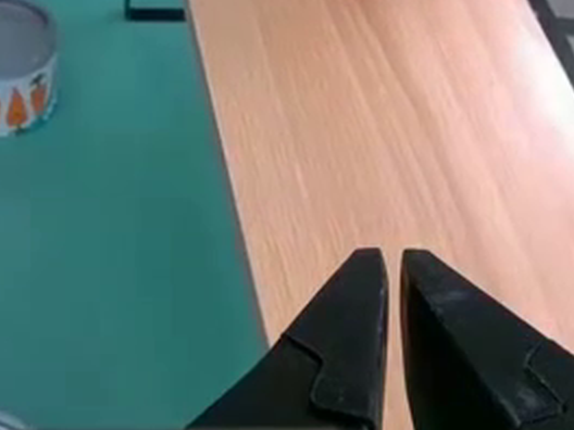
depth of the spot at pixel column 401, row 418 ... 252 millimeters
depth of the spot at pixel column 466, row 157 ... 320 millimeters
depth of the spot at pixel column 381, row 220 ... 291 millimeters
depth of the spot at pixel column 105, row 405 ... 371 millimeters
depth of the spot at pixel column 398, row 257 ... 285 millimeters
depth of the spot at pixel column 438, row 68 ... 344 millimeters
